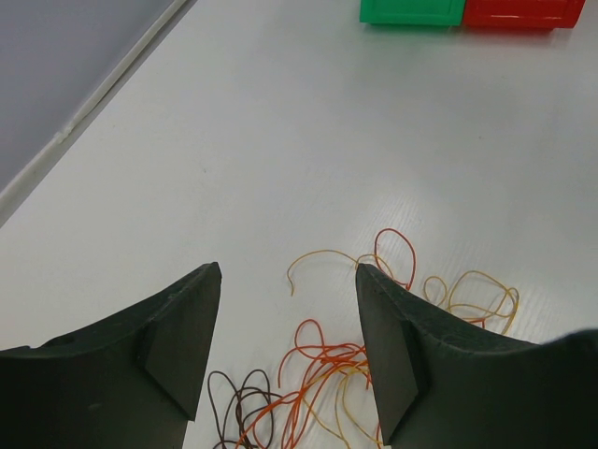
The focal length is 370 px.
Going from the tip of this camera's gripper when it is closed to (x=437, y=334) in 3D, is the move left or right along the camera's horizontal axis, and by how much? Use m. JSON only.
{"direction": "right", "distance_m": 0.034}

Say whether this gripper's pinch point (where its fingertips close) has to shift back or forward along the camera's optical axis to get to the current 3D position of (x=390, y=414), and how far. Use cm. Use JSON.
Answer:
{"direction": "back", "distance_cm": 5.7}

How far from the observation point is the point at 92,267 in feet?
1.316

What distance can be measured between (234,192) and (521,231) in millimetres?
297

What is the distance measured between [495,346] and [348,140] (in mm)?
374

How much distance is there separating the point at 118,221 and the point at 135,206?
0.085 feet

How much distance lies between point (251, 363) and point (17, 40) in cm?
45.3

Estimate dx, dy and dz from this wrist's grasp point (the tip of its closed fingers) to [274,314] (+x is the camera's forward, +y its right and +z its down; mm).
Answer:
(202, -21, 65)

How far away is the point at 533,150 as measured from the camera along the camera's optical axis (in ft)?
1.241

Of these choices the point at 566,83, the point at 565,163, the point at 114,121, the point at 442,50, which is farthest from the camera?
the point at 114,121

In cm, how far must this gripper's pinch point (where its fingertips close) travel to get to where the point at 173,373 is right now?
6.5

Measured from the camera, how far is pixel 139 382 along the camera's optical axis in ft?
0.246

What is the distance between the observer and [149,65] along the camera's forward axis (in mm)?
517

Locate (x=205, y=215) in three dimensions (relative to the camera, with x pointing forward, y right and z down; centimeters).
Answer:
(40.7, -10.7, -1.6)

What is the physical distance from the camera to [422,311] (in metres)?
0.092

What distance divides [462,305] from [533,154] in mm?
181

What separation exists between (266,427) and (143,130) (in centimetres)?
38.0

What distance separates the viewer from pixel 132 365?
0.235 feet

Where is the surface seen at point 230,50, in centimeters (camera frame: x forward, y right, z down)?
(50.4, -9.9, -24.8)

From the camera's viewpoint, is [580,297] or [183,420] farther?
[580,297]

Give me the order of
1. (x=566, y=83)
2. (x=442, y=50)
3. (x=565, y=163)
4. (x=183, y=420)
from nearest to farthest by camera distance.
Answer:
1. (x=183, y=420)
2. (x=565, y=163)
3. (x=566, y=83)
4. (x=442, y=50)

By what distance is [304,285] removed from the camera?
0.359 metres

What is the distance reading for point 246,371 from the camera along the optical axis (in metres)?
0.335

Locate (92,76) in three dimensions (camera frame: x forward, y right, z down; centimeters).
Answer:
(51.5, -29.9, -21.9)

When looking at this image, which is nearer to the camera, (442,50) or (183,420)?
(183,420)

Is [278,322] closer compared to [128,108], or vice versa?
[278,322]

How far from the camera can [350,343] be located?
1.077 feet
